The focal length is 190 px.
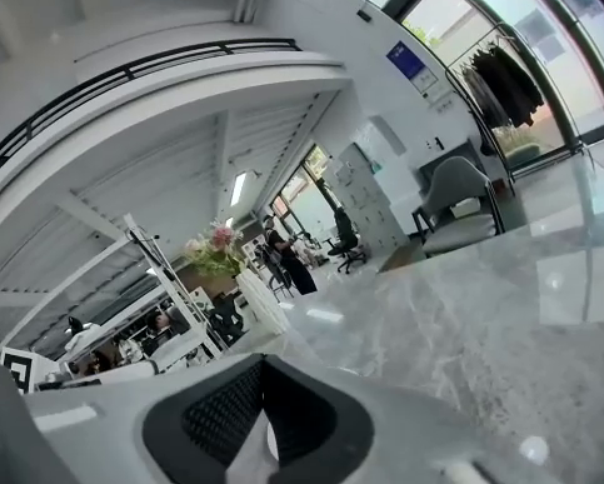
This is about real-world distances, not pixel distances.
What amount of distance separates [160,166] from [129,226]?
1.42 meters

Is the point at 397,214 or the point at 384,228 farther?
the point at 384,228

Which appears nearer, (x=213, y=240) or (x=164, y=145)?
(x=213, y=240)

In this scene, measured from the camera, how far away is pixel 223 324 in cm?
122.4

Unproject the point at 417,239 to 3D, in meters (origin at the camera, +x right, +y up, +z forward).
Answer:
(1.731, 0.065, 2.727)

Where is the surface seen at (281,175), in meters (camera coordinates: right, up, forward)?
(-0.468, 1.665, 4.647)

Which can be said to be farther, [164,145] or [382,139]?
[382,139]

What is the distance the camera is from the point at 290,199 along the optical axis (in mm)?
4997

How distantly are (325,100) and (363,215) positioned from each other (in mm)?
2018

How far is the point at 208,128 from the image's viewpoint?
79.08 inches

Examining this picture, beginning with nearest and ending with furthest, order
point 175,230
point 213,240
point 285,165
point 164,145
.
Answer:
point 213,240 → point 164,145 → point 175,230 → point 285,165

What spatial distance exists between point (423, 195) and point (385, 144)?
0.83 metres

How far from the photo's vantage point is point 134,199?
1960 mm

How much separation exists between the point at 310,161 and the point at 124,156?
3609mm

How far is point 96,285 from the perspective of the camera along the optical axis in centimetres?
105.9

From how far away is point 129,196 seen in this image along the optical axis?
1.85 metres

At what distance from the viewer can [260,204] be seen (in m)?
4.81

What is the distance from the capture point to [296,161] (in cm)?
435.1

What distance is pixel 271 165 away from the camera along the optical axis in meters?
4.41

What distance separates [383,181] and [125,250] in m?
3.01

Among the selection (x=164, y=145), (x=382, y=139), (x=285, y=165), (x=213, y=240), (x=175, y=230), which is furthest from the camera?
(x=285, y=165)

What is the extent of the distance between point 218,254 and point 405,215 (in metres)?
2.70

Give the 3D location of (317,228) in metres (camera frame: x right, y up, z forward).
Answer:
(0.379, 0.347, 4.808)
